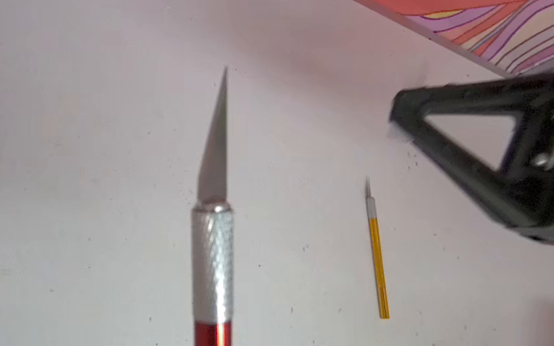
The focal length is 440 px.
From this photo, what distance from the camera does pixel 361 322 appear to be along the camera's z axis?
1.386 feet

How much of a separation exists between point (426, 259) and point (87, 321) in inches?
14.70

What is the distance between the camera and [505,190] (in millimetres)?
230

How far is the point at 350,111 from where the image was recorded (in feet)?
1.660

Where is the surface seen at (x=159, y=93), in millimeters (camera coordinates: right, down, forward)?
(-99, -61, 360)

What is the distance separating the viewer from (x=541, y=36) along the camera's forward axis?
750 mm

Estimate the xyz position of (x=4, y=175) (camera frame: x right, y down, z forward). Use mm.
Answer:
(-178, 1, 264)

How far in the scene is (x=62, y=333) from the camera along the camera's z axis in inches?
10.13

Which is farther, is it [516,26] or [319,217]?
[516,26]

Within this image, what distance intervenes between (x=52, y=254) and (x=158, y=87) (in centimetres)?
15.6

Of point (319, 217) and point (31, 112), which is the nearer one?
point (31, 112)

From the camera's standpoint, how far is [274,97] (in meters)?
0.441

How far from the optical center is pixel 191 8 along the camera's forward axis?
41.0 centimetres

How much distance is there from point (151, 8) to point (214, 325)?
1.153 feet

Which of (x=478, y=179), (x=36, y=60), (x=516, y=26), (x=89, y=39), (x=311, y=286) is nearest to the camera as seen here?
(x=478, y=179)

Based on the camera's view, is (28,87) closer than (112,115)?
Yes

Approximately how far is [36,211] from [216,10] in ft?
0.819

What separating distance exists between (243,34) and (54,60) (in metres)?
0.190

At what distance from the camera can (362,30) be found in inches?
22.38

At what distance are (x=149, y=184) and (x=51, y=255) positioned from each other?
89 mm

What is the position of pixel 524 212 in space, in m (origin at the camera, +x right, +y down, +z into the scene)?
(0.111, 0.018, 0.224)

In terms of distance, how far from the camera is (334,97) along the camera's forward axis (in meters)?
0.497

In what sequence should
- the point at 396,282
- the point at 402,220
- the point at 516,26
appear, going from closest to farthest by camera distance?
the point at 396,282 < the point at 402,220 < the point at 516,26
